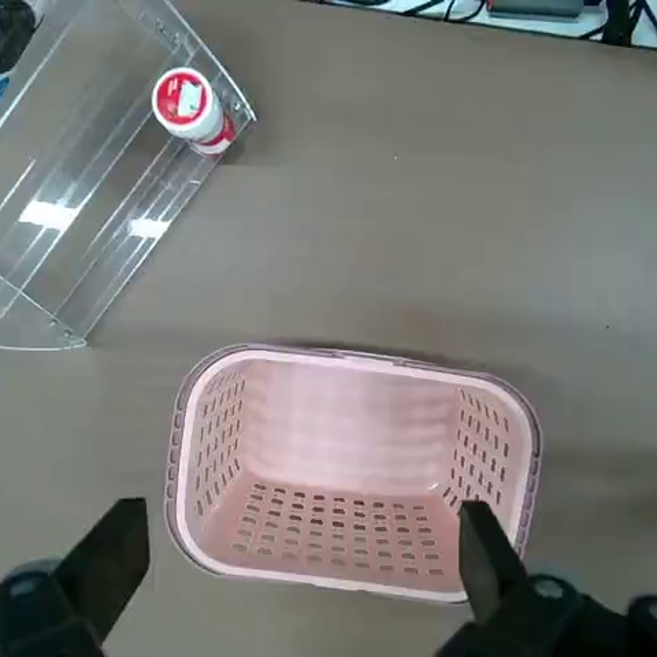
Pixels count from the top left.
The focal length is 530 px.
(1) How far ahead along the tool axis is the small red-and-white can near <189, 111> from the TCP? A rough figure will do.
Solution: Approx. 33 cm
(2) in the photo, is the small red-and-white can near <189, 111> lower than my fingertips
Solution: No
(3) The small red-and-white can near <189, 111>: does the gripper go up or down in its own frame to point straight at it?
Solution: Up
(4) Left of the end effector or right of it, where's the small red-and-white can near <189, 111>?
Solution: Left
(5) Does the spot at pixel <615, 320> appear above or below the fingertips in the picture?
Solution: Above
